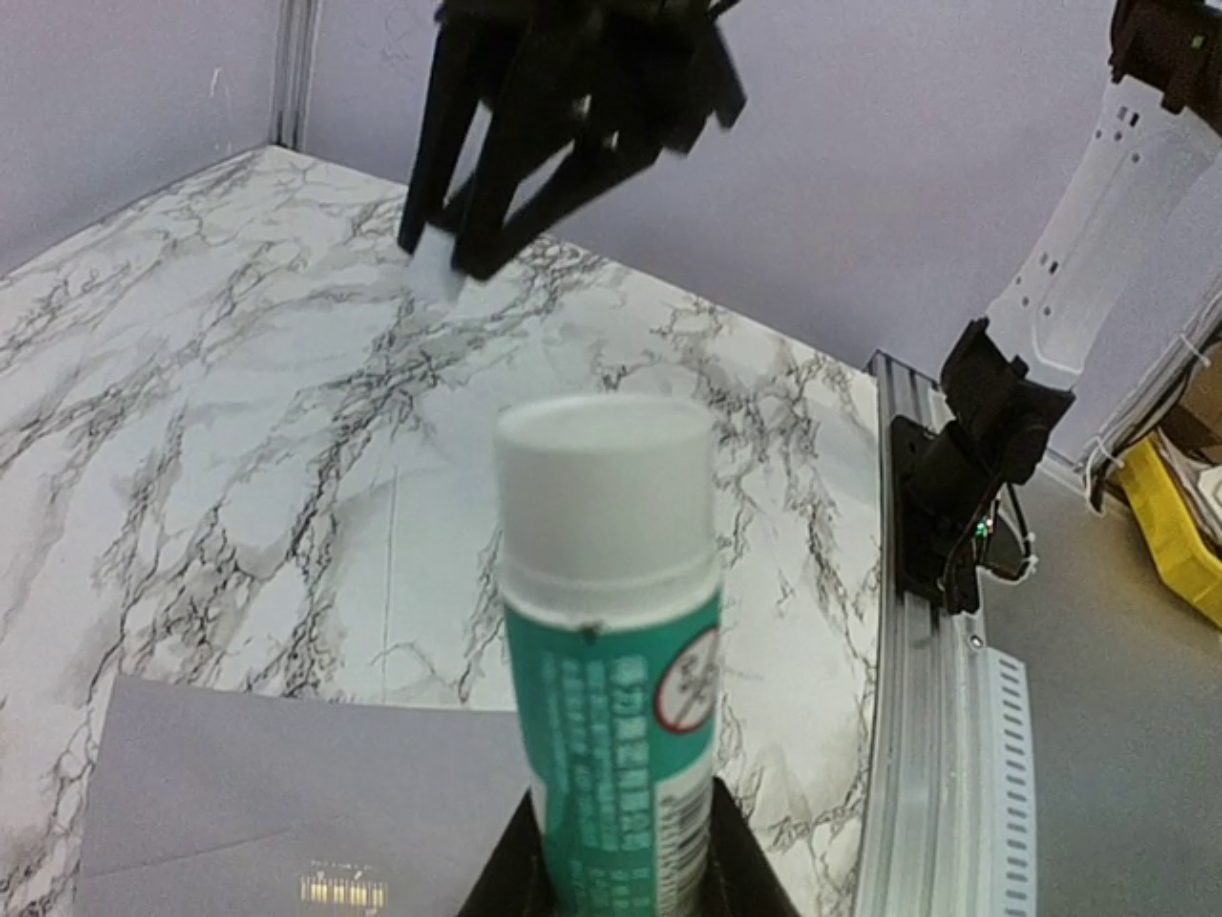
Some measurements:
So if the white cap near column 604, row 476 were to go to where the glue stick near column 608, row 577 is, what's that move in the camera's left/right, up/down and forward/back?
right by 0.000 m, down by 0.007 m, forward by 0.002 m

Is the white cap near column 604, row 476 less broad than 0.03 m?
yes

